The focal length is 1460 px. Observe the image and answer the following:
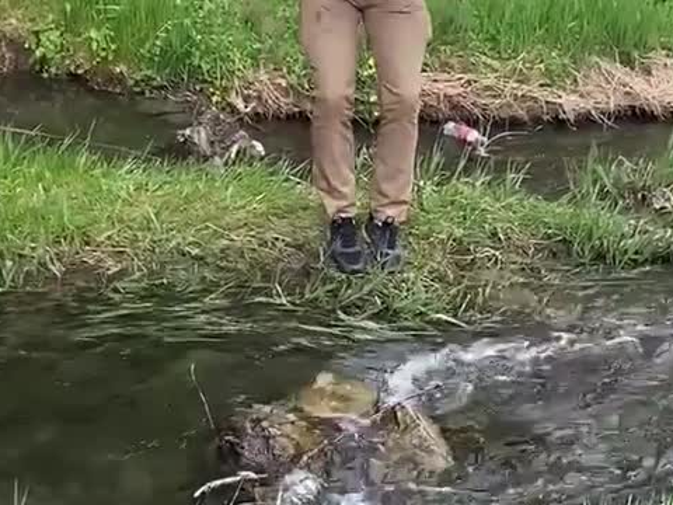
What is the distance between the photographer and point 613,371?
16.3 ft

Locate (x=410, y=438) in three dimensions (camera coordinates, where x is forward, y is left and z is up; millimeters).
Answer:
(4181, -211, -532)

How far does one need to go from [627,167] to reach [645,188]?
0.24m

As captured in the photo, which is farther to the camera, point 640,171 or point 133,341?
point 640,171

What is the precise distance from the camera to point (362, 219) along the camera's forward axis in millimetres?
5710

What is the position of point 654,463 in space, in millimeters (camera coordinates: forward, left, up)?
(4239, -924, -614)

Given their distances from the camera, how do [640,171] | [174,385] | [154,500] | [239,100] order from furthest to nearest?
[239,100] > [640,171] > [174,385] > [154,500]

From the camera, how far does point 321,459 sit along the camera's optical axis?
406cm

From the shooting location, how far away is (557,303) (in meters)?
5.51

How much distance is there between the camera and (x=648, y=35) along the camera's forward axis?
31.8 ft

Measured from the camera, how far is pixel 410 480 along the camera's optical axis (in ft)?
13.2

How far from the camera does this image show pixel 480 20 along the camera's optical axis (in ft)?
31.4

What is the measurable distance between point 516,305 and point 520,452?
4.05 ft

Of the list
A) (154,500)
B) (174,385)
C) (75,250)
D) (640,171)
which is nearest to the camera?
(154,500)

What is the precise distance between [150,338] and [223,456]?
946 millimetres

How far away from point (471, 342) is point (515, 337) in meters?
0.17

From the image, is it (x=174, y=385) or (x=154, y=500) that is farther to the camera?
(x=174, y=385)

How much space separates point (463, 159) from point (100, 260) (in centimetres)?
282

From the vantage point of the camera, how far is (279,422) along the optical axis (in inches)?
163

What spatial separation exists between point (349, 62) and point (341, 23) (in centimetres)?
15

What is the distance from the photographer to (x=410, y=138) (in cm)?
533

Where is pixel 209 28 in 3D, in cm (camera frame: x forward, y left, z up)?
(894, 78, 137)
